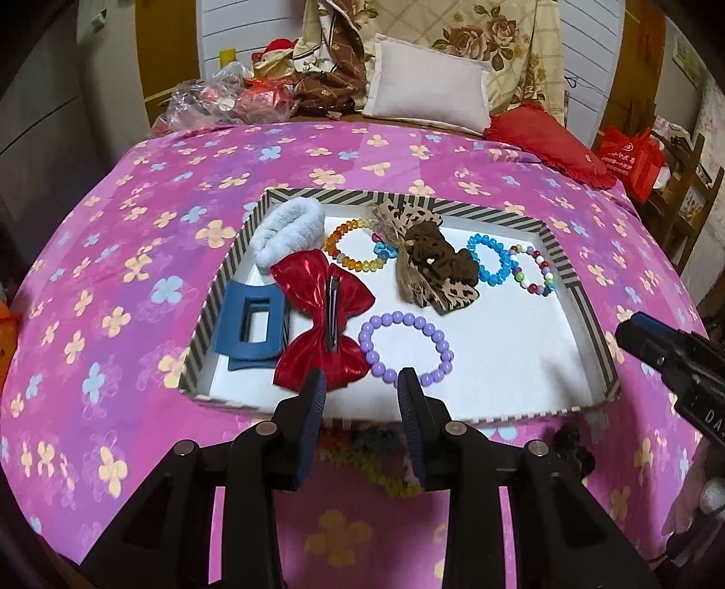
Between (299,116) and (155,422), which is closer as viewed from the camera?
(155,422)

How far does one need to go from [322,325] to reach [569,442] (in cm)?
20.7

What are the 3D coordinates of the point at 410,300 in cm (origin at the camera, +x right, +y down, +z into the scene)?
(3.9, -0.4, 22.8)

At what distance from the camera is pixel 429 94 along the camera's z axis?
64.5 centimetres

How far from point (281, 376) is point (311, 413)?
0.080 m

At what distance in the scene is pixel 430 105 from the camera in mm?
656

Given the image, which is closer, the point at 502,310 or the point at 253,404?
the point at 253,404

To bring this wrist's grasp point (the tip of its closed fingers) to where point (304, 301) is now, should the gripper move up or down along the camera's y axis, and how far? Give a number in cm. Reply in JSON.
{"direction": "up", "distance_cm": 3.6}

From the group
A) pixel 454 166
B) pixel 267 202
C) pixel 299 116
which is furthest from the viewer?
pixel 299 116

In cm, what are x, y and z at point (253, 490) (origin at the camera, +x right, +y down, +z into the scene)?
(-2.7, 4.6, 5.3)

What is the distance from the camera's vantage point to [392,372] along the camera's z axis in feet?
0.621

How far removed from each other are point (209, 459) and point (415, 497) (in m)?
0.133

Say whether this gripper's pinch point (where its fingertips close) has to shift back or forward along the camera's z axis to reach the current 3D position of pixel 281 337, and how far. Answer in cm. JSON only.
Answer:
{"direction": "forward", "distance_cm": 4.6}

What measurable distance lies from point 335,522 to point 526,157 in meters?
0.716

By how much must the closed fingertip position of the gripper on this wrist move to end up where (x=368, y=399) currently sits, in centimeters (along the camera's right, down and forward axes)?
(0.4, 3.0, 5.1)

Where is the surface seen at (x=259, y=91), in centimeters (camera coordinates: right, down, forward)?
(-30.7, -63.2, 60.5)

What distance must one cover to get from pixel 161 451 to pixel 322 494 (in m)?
0.122

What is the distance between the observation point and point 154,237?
10.97 inches

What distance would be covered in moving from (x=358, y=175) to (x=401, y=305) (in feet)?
0.701

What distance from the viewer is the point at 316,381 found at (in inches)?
4.31

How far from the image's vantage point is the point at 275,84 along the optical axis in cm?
62.8

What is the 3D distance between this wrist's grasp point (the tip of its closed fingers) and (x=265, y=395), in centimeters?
8.6

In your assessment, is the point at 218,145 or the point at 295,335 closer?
the point at 295,335

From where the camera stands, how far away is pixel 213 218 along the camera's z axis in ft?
0.985

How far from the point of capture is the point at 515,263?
0.264 metres

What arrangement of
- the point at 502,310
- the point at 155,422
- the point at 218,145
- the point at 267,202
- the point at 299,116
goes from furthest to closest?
1. the point at 299,116
2. the point at 218,145
3. the point at 267,202
4. the point at 502,310
5. the point at 155,422

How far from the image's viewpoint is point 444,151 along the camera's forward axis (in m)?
0.444
